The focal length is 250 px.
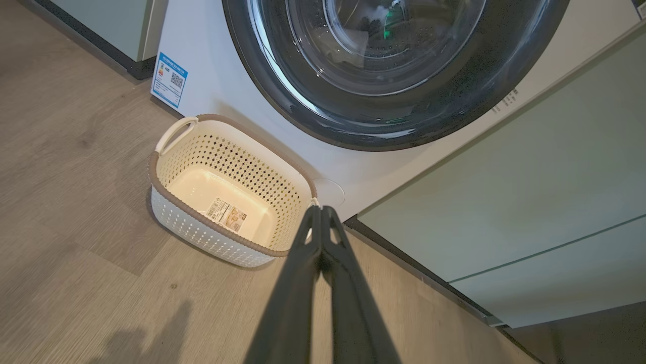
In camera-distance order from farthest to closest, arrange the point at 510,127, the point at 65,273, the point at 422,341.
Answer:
the point at 422,341, the point at 510,127, the point at 65,273

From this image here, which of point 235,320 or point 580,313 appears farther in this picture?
point 580,313

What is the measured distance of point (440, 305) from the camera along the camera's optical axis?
85.3 centimetres

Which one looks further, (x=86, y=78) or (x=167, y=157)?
(x=86, y=78)

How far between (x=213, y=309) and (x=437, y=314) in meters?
0.729

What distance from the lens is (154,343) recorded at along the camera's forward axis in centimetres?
36.9

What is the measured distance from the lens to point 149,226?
45.2 cm

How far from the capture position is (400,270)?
0.814m

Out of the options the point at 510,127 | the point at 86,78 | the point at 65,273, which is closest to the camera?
the point at 65,273

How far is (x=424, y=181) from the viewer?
553mm

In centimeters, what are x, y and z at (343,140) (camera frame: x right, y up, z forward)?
(4.3, 7.1, 48.3)

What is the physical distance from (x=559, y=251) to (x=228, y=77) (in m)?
0.889

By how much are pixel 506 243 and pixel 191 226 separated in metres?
0.730

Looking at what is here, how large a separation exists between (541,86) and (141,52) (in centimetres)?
76.0

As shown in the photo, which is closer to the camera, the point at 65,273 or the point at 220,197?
the point at 65,273

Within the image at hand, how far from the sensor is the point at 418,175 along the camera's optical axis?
0.549 m

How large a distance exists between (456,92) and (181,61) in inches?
20.83

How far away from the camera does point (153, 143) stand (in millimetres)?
549

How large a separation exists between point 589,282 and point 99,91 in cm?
135.5

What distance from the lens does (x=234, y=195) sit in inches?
23.36

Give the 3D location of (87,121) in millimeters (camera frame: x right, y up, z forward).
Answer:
(-490, 117, 497)

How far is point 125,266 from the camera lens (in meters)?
0.399

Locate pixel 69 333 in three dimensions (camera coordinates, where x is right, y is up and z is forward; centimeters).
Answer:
(-35.0, -21.7, 32.0)
